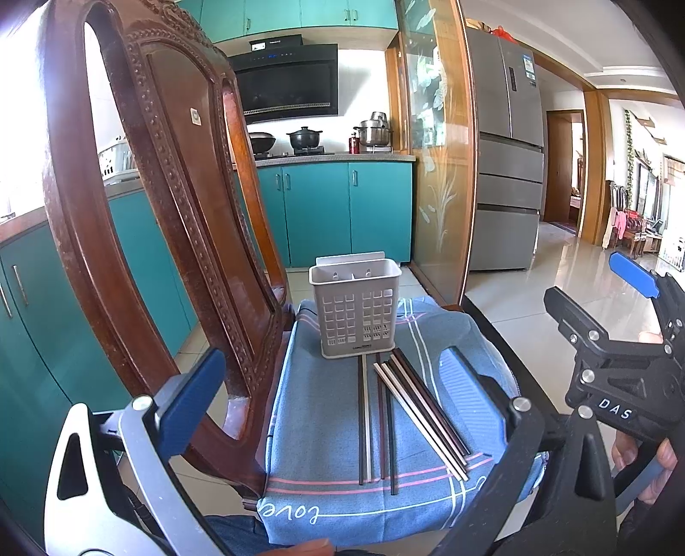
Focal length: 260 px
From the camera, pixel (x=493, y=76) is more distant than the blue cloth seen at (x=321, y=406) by 761 mm.
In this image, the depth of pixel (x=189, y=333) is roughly 1172 mm.
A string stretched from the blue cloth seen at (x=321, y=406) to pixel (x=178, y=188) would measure 347 mm.
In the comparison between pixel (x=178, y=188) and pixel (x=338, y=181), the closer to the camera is pixel (x=178, y=188).
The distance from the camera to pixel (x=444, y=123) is 1085 mm.
